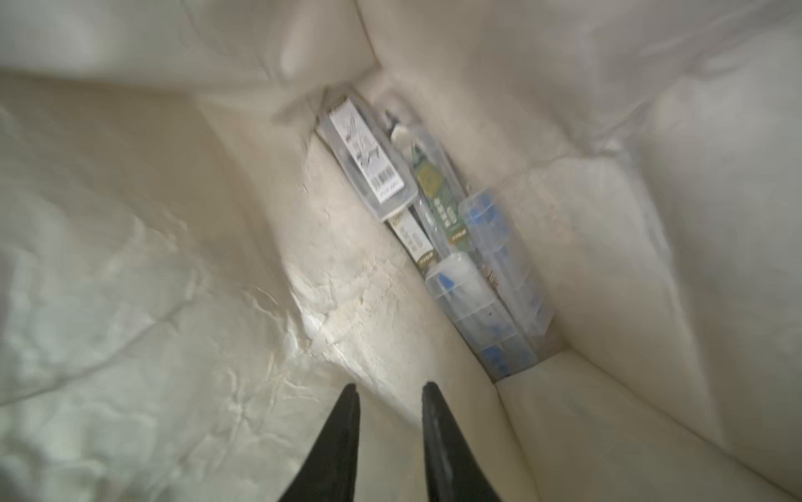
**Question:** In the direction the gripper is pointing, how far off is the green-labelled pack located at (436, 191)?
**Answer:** 188 mm

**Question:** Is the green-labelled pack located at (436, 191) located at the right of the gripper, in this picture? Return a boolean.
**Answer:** true

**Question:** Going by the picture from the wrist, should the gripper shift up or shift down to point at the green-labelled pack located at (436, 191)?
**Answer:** up

